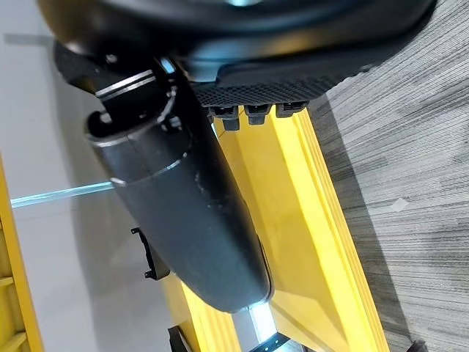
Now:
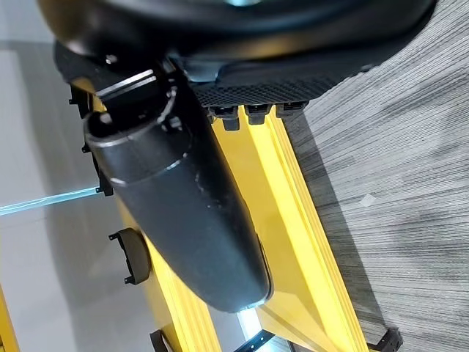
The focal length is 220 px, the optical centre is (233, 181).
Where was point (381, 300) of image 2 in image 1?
[408, 311]
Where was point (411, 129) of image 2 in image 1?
[453, 130]
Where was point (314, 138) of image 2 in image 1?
[341, 137]
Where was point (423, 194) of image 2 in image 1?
[464, 201]
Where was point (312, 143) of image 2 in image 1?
[339, 142]
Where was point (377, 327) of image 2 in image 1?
[402, 339]
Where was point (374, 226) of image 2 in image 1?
[404, 233]
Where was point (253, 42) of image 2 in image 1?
on the gripper
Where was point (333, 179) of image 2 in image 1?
[362, 181]
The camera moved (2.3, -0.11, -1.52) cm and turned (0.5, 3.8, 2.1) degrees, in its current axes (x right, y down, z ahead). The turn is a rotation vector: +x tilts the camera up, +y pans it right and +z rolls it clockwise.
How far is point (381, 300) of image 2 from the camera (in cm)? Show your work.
Match in image 1: (408, 311)
Lens distortion: small
Corrected for the turn = (408, 311) rotated by (-0.5, -3.8, -2.1) degrees = (390, 301)
Disparity in x = 390 - 381 = 9 px, too small to triangulate
Depth by eye ≈ 71.7 cm
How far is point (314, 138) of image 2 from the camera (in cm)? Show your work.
Match in image 1: (341, 137)
Lens distortion: small
Corrected for the turn = (341, 137) rotated by (-0.5, -3.8, -2.1) degrees = (322, 137)
Disparity in x = 322 - 314 = 8 px, too small to triangulate
Depth by eye ≈ 80.7 cm
